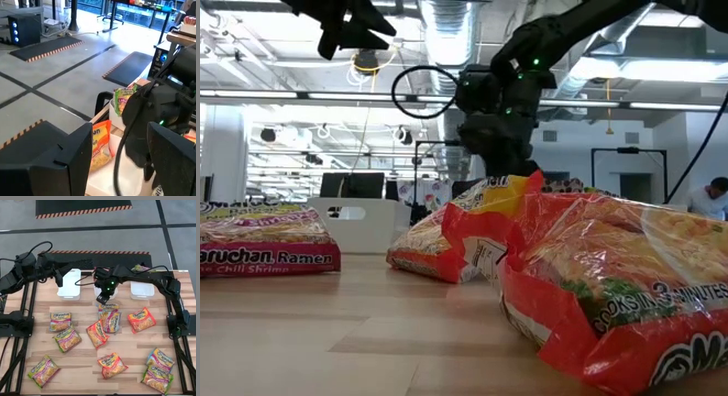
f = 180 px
Measured against the claw, the orange-red packet at column 101, row 144 lies left.
Counting only the direction the gripper points, the orange-red packet at column 101, row 144 is ahead of the jaw tips by 29.0 cm.
In the eye-in-hand camera, the up/down gap between the gripper's aim and the orange-red packet at column 101, row 144 is 20.4 cm down.
